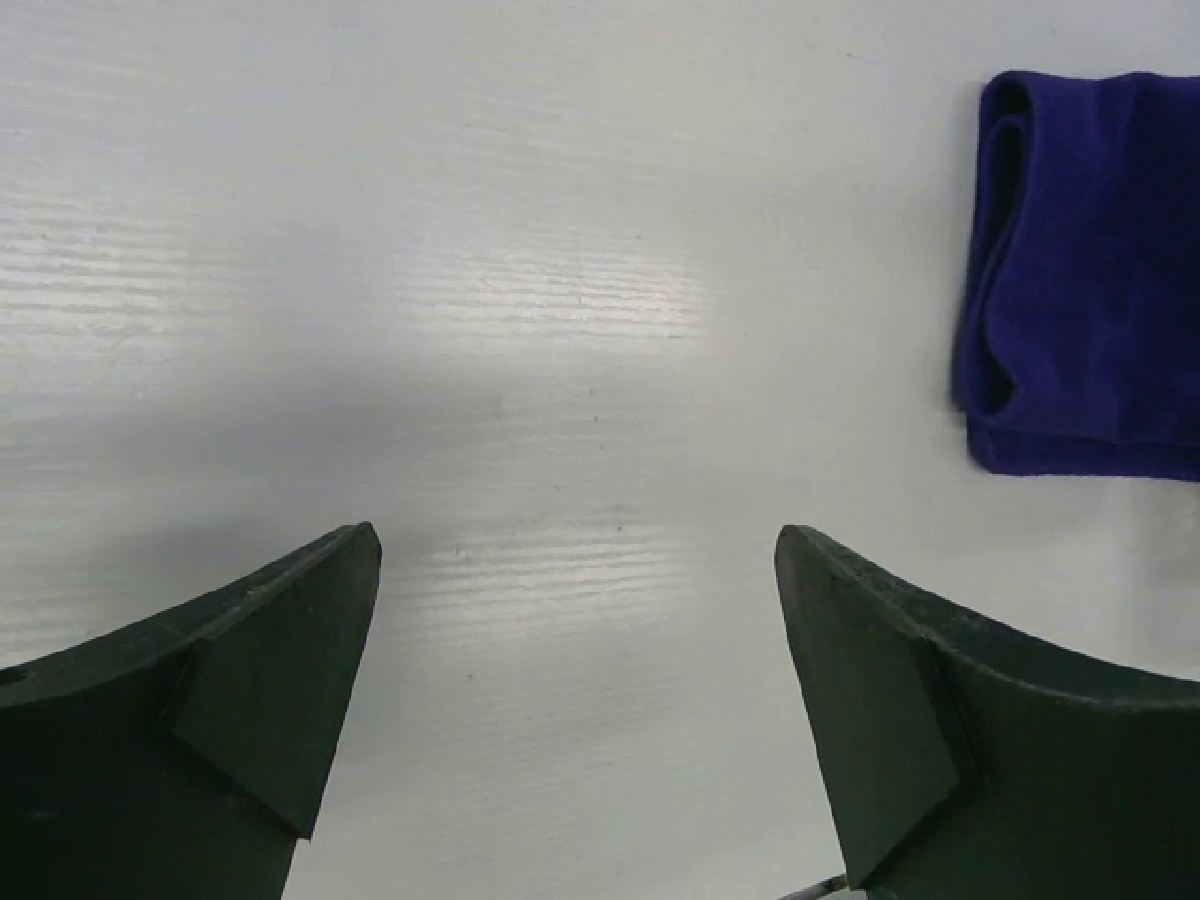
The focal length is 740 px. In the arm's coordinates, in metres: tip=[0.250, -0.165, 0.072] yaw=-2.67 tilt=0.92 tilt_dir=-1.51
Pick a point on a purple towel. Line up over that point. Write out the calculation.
Purple towel: pixel (1077, 355)
Spot straight below the gripper: (479, 505)
Offset right in the image: about 0.254 m
Offset up in the image: about 0.048 m
Image right, in the arm's axes = (cos(yaw), sin(yaw)) = (cos(-2.67), sin(-2.67)) = (-0.891, -0.454)
Image up, in the arm's axes = (-sin(yaw), cos(yaw)) = (0.454, -0.891)
Move = offset right * image right + offset up * image up = 0.254 * (-0.891, -0.454) + 0.048 * (0.454, -0.891) = (-0.205, -0.158) m
Target = tip + move = (0.250, -0.165) + (-0.205, -0.158) = (0.045, -0.323) m
Length of the move = sqrt((-0.205)^2 + (-0.158)^2) = 0.259 m
Already lined up (within 0.02 m)? 0.259 >= 0.02, so no
